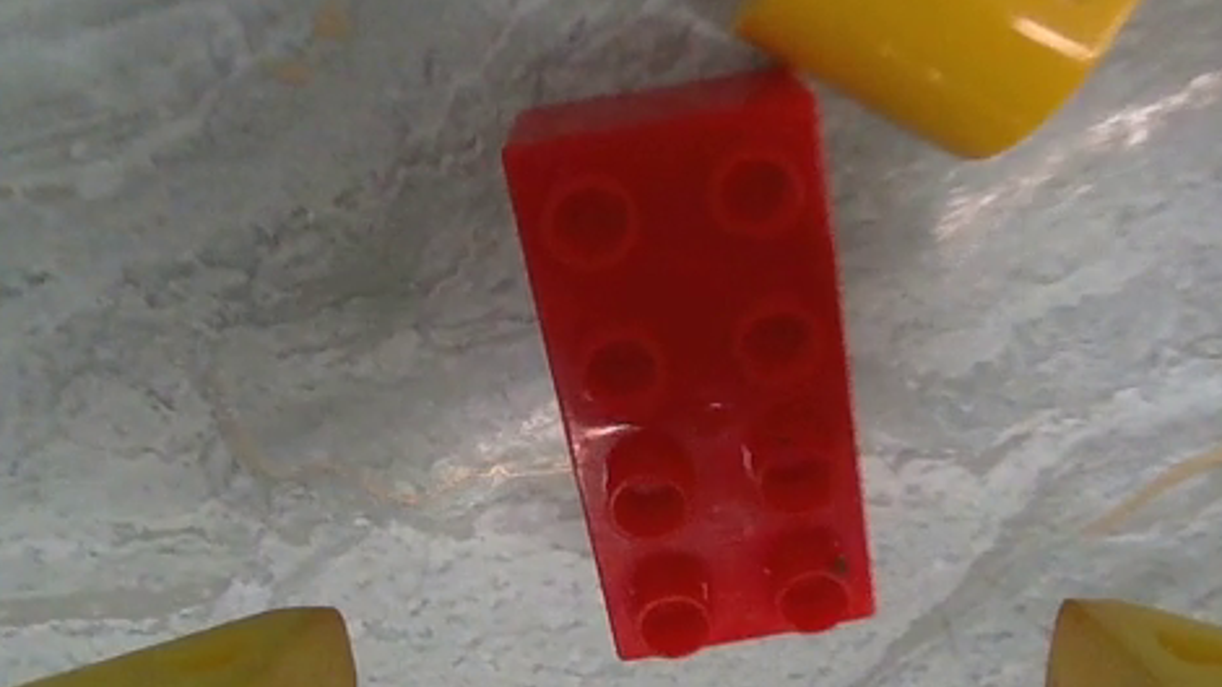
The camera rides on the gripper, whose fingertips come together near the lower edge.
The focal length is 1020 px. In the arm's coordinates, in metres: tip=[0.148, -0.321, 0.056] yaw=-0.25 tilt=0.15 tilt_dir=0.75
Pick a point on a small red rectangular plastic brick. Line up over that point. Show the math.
Small red rectangular plastic brick: pixel (672, 209)
Where the gripper would land: (679, 533)
Error right in the picture: about 0.000 m
Error up in the picture: about 0.037 m
Picture right, in the arm's axes = (cos(yaw), sin(yaw)) = (cos(-0.25), sin(-0.25)) = (0.969, -0.247)
Picture up, in the arm's axes = (-sin(yaw), cos(yaw)) = (0.247, 0.969)
Move = error right * picture right + error up * picture up = 0.000 * (0.969, -0.247) + 0.037 * (0.247, 0.969) = (0.009, 0.036) m
New position = tip + move = (0.148, -0.321) + (0.009, 0.036) = (0.157, -0.285) m
Length of the move = sqrt(0.009^2 + 0.036^2) = 0.037 m
Lined up before the move (within 0.02 m)? 0.037 >= 0.02, so no
